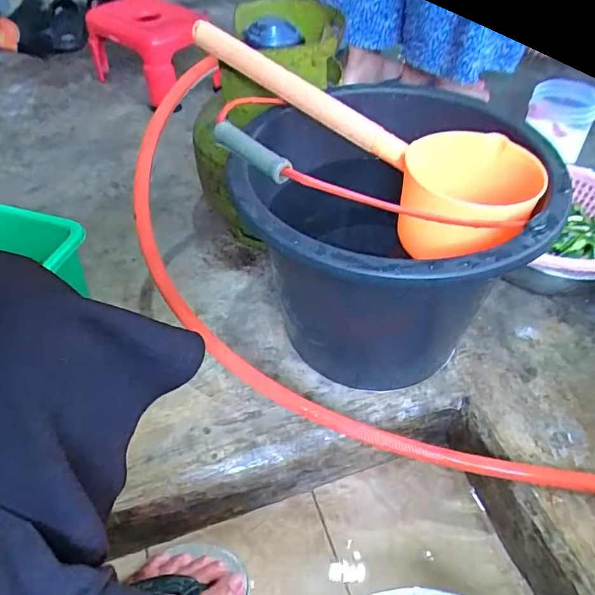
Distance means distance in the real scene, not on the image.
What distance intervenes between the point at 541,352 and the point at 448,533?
0.25 meters

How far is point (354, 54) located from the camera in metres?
0.96

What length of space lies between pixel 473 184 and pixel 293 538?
0.44m

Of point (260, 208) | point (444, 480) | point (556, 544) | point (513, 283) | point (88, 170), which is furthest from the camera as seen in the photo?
point (88, 170)

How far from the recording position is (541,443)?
543 mm

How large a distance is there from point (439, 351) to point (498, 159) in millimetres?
224

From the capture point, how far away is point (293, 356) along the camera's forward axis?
2.080ft

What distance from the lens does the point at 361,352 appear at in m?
0.57

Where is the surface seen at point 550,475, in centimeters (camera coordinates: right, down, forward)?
(26.3, 18.4, 51.1)

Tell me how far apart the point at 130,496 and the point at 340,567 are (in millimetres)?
244

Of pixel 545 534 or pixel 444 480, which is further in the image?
pixel 444 480

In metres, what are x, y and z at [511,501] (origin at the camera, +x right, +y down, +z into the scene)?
(0.228, 0.217, 0.524)

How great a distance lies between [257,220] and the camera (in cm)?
42.6

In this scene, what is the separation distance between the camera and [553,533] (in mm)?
485

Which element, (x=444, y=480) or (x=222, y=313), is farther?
(x=222, y=313)

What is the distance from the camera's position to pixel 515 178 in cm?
51.4

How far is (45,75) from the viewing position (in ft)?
3.67

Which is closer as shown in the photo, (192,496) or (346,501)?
(192,496)

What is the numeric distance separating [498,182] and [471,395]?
0.25 m

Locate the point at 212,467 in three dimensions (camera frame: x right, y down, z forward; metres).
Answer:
(-0.092, 0.185, 0.536)

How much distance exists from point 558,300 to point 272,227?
46.2 cm

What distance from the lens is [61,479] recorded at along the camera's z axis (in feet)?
0.85

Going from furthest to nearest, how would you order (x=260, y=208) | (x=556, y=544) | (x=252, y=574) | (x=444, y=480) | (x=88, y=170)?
(x=88, y=170), (x=444, y=480), (x=252, y=574), (x=556, y=544), (x=260, y=208)
